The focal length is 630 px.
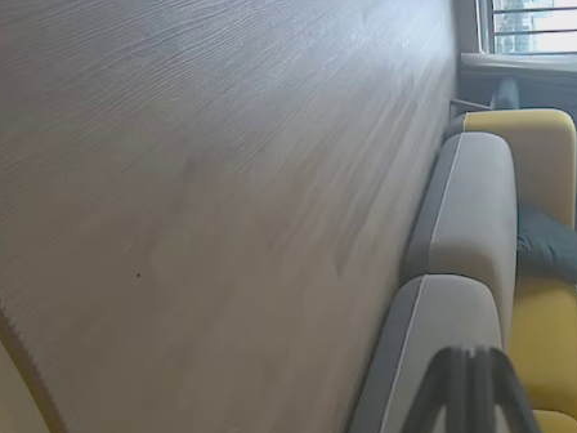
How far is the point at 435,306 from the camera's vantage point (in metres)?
1.78

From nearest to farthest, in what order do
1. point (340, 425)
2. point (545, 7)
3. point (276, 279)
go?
point (276, 279)
point (340, 425)
point (545, 7)

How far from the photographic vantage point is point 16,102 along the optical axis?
70.9cm

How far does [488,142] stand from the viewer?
2.83 metres

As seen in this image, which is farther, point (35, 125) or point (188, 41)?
point (188, 41)

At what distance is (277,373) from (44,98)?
650 mm

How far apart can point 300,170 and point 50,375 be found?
74.0 cm

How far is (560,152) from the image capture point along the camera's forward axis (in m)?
2.92

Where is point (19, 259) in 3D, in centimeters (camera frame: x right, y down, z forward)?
(-24.6, 4.5, 69.5)

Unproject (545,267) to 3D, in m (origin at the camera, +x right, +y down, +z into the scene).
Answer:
(1.135, 0.216, 2.687)

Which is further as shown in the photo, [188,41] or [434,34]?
[434,34]

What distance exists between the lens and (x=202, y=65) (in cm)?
103.1

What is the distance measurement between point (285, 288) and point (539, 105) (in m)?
3.05

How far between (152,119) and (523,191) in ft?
8.20

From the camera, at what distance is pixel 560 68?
11.950 ft

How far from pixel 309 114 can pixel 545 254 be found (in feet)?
5.58

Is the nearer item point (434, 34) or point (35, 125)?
point (35, 125)

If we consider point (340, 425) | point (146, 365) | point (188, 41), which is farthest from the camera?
point (340, 425)

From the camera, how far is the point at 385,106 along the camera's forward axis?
6.669ft

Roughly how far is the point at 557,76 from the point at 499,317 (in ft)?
7.37

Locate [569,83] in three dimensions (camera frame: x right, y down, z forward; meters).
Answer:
(1.677, -0.849, 3.658)

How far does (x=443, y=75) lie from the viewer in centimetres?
314.9

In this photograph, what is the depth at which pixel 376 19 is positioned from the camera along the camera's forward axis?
199.6 cm
